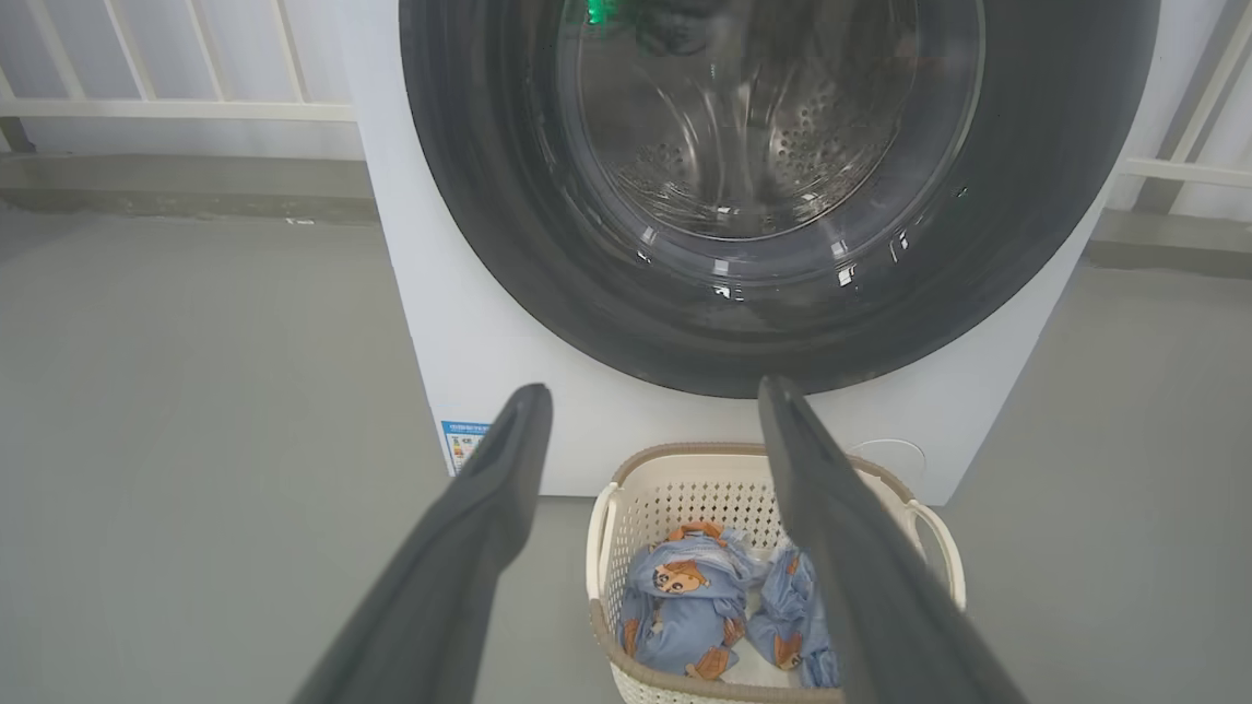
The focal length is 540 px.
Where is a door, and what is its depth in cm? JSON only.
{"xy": [484, 189], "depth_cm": 39.1}
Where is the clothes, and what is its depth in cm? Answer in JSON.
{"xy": [676, 611], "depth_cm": 45.8}
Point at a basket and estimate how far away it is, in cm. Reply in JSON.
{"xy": [672, 464], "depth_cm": 55.0}
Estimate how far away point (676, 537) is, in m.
0.563
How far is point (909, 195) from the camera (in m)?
0.439
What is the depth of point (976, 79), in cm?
36.9
